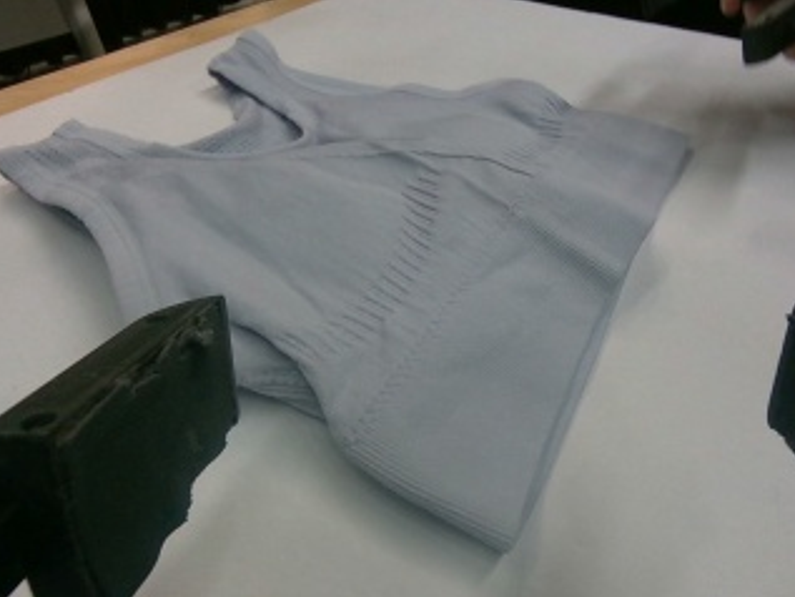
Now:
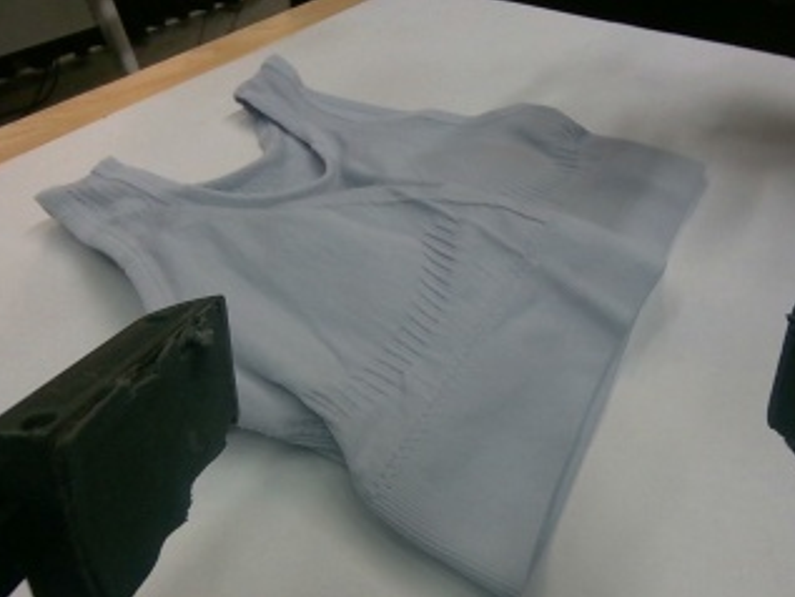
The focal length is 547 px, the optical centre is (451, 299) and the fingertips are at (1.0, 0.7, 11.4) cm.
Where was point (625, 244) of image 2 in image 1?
[614, 199]
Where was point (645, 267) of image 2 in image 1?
[635, 219]
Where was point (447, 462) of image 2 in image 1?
[431, 408]
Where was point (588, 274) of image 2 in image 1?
[576, 226]
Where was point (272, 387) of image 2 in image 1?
[241, 331]
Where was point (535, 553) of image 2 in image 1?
[528, 501]
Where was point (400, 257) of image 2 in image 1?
[379, 207]
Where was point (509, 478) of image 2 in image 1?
[498, 425]
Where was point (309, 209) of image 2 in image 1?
[284, 161]
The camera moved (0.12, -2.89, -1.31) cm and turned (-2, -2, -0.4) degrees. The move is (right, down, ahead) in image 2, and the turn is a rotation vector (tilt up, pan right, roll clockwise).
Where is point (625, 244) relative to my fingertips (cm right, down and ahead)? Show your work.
Match in image 1: (614, 199)
Lens distortion: small
Corrected for the turn = (614, 199) rotated by (2, 2, 0.4) degrees = (637, 179)
Parallax in y = 179 - 244 = -65 px
Pixels from centre = 179 - 299 = -120 px
Depth = (focal length * move down - pixels from centre * move ahead) / parallax = (547 * (-2.89) - (-120) * (-1.31)) / (-65) = (-1580.83 - 157.2) / (-65) = -1738.03 / (-65) = 26.7 cm
Right of the camera = (x - centre x) * depth / focal length = (625 - 451) * 26.7 / 547 = 8.5 cm
Down from the camera = (y - centre y) * depth / focal length = (244 - 299) * 26.7 / 547 = -2.7 cm
From the fingertips = (right, down, depth) - fingertips = (8.5, -2.7, 26.7) - (1.0, 0.7, 11.4) = (7.5, -3.4, 15.3) cm
Is that point where the fingertips would close? no
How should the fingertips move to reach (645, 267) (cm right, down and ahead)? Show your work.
Match in image 1: (635, 219)
Lens distortion: small
Corrected for the turn = (635, 219) rotated by (2, 2, 0.4) degrees = (658, 200)
Parallax in y = 200 - 267 = -67 px
Pixels from centre = 200 - 299 = -99 px
Depth = (focal length * move down - pixels from centre * move ahead) / parallax = (547 * (-2.89) - (-99) * (-1.31)) / (-67) = (-1580.83 - 129.69) / (-67) = -1710.52 / (-67) = 25.5 cm
Right of the camera = (x - centre x) * depth / focal length = (645 - 451) * 25.5 / 547 = 9.0 cm
Down from the camera = (y - centre y) * depth / focal length = (267 - 299) * 25.5 / 547 = -1.5 cm
From the fingertips = (right, down, depth) - fingertips = (9.0, -1.5, 25.5) - (1.0, 0.7, 11.4) = (8.0, -2.2, 14.1) cm
Is that point where the fingertips would close? no
